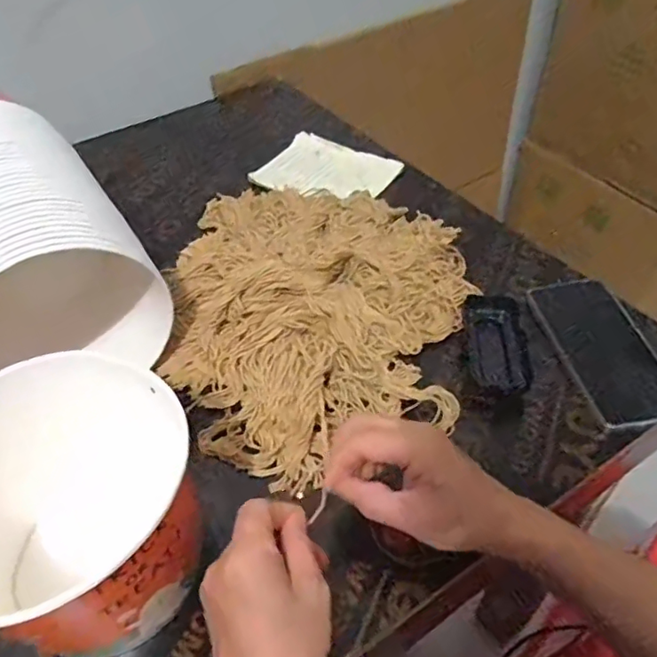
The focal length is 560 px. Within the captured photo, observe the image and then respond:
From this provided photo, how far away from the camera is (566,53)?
1.201 meters

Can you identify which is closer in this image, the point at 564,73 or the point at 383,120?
the point at 564,73

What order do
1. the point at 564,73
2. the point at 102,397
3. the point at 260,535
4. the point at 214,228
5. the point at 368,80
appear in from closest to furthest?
the point at 260,535
the point at 102,397
the point at 214,228
the point at 564,73
the point at 368,80

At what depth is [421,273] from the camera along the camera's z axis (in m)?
0.549

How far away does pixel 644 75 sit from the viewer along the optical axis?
104.1 cm

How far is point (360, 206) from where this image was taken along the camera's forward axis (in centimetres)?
59.4

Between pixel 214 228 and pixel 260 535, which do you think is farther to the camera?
pixel 214 228

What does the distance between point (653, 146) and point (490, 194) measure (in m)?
0.442

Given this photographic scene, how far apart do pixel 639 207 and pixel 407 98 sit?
2.123 ft

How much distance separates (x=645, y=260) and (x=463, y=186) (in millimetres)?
492

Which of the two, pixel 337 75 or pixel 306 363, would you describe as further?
pixel 337 75

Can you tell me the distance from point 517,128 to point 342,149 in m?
0.768

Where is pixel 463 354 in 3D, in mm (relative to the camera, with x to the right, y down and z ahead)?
(123, 24, 509)

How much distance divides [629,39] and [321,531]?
3.435 ft

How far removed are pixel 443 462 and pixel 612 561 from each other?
12.2 cm

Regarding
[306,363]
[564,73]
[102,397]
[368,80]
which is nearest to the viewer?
[102,397]

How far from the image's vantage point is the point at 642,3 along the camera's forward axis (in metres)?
0.984

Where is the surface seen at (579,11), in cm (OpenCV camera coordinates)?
(49.8, -63.0, 112.4)

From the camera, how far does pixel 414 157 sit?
5.175ft

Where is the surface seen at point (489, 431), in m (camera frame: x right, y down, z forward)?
(0.134, 0.086, 0.466)

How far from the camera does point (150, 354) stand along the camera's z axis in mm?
465

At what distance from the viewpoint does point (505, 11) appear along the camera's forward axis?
1.191m

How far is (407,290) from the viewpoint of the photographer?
534 millimetres
